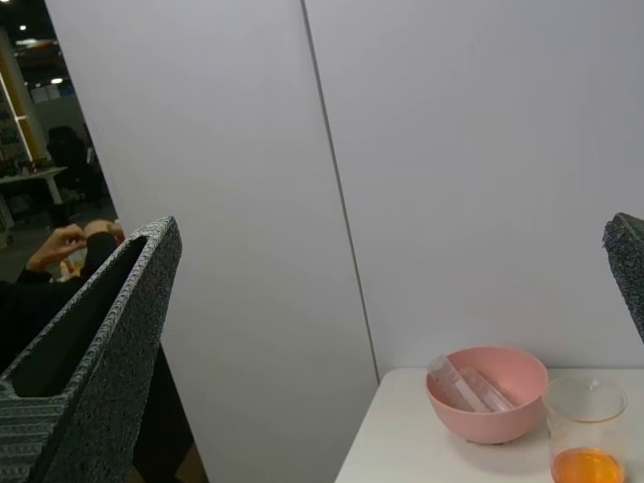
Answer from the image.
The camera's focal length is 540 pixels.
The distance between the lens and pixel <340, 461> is ninety-seven centimetres.
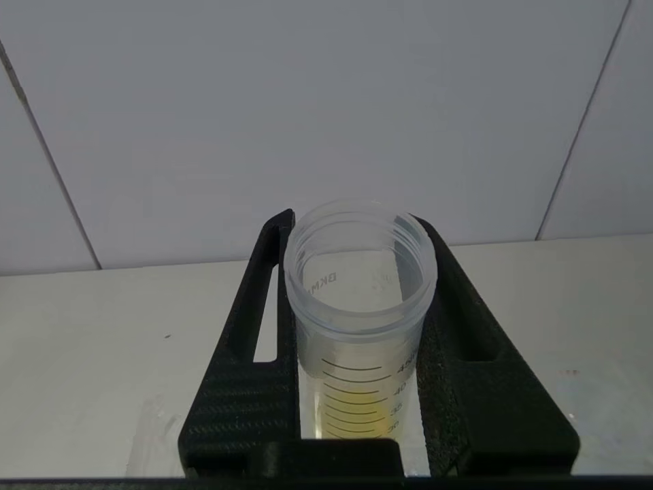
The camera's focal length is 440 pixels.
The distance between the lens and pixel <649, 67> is thirty-one centimetres.
